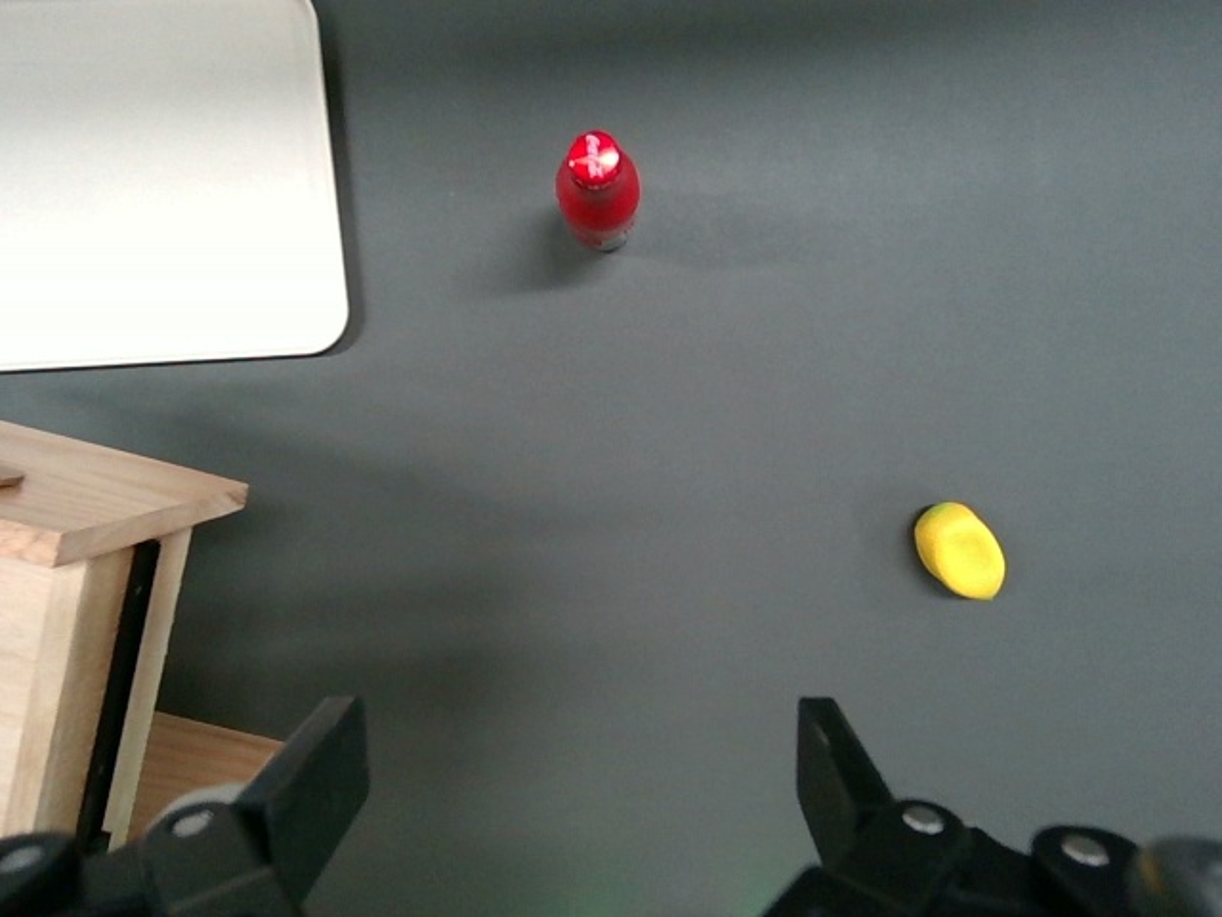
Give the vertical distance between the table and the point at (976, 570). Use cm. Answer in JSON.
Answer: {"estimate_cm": 4.6}
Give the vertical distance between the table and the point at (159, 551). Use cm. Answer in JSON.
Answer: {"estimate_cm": 21.2}
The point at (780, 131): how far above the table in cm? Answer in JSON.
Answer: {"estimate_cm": 0.0}
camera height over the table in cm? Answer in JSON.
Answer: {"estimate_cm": 57.5}
